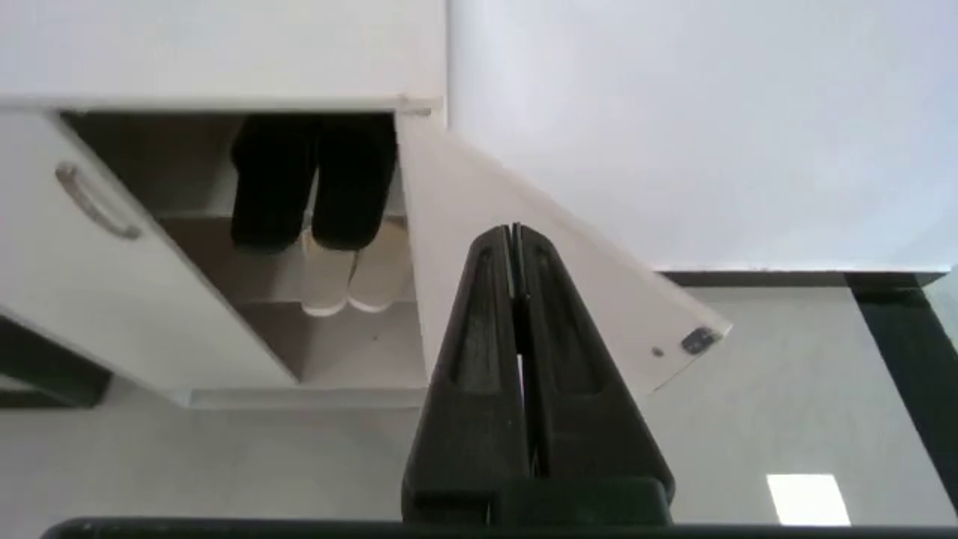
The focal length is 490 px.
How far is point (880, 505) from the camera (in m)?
1.025
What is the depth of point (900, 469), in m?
1.055
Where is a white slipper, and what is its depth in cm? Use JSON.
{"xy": [327, 264], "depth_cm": 77.7}
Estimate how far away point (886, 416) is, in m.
1.099
